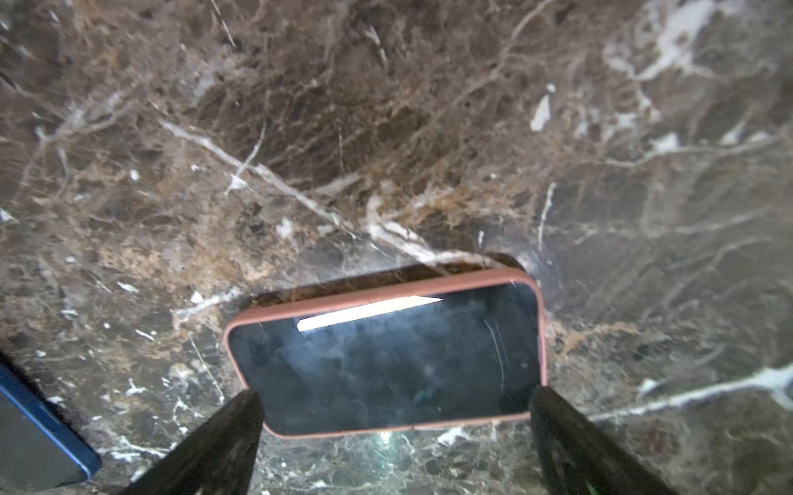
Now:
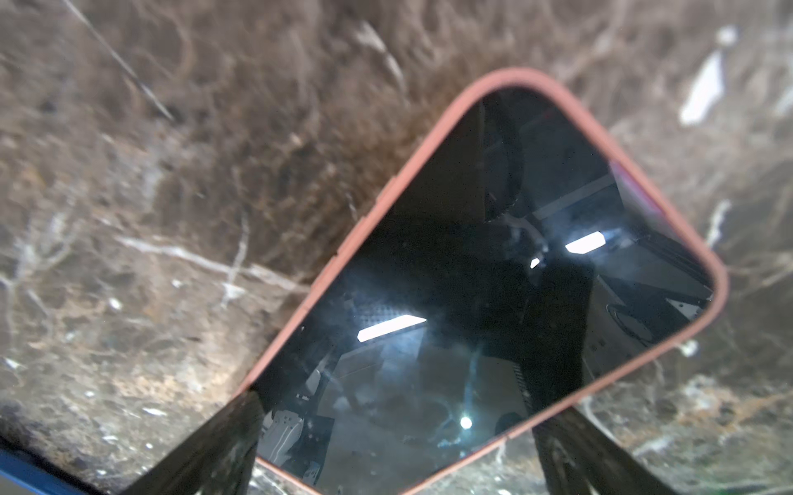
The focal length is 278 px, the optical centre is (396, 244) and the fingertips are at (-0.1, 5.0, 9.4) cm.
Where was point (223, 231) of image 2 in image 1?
[245, 133]
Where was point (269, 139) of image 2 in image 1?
[297, 77]
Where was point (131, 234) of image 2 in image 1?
[172, 119]
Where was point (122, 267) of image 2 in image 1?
[154, 144]
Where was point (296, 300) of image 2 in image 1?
[284, 199]
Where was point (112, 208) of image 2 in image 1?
[165, 97]
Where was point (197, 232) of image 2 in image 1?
[225, 130]
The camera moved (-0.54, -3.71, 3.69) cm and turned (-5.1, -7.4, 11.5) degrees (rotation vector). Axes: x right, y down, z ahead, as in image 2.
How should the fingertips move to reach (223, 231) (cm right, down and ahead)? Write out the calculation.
In image 1: (245, 133)
Lens distortion: small, but non-square pixels can throw off triangulation
Depth by eye: about 7.9 cm
Right of the camera = (x - centre x) * depth / focal length = (223 - 396) * 7.9 / 278 = -4.9 cm
Down from the camera = (y - centre y) * depth / focal length = (231 - 244) * 7.9 / 278 = -0.4 cm
Offset = (right, down, depth) - fingertips = (-4.9, -0.4, 7.9) - (-0.1, 5.0, 9.4) = (-4.8, -5.4, -1.5) cm
Between the fingers? no
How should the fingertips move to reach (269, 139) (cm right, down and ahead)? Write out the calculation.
In image 1: (297, 77)
Lens distortion: small, but non-square pixels can throw off triangulation
Depth by eye: about 6.7 cm
Right of the camera = (x - centre x) * depth / focal length = (269 - 396) * 6.7 / 278 = -3.1 cm
Down from the camera = (y - centre y) * depth / focal length = (139 - 244) * 6.7 / 278 = -2.5 cm
Offset = (right, down, depth) - fingertips = (-3.1, -2.5, 6.7) - (-0.1, 5.0, 9.4) = (-3.0, -7.5, -2.7) cm
Between the fingers? no
